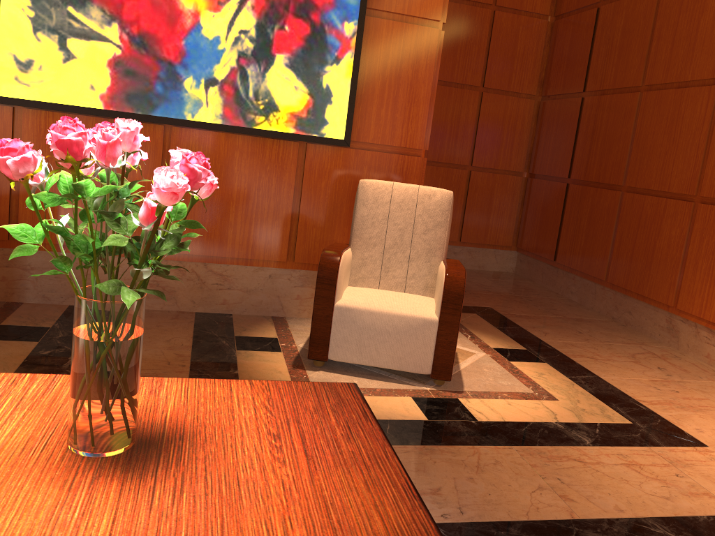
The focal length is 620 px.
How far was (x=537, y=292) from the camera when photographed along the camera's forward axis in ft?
19.1

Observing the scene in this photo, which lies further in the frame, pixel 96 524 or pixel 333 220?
pixel 333 220

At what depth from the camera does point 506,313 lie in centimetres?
484

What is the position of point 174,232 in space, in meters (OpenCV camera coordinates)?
(-0.33, -0.02, 1.12)

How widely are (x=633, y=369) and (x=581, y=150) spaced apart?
249 centimetres

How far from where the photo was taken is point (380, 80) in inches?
151

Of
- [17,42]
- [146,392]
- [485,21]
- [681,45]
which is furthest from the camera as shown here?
[485,21]

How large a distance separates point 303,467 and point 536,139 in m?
5.85

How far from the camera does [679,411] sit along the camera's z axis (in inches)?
125

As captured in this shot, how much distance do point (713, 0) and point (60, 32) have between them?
4.20 meters

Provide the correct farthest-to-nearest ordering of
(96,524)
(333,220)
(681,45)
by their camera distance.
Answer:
1. (681,45)
2. (333,220)
3. (96,524)

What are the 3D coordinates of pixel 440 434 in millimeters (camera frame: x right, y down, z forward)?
(348, 798, 2580)

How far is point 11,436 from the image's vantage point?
113cm

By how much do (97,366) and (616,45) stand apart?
17.5ft

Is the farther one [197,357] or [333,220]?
[333,220]

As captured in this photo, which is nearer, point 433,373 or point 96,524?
point 96,524

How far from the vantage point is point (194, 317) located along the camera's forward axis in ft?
12.4

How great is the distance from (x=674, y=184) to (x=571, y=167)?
4.65 feet

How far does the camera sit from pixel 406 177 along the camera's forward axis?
3.98 metres

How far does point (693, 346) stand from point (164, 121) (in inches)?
148

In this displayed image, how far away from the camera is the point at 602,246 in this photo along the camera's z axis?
5.24 m

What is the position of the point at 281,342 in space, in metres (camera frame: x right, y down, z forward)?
(-0.43, 0.56, 3.50)

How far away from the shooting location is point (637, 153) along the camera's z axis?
4909mm
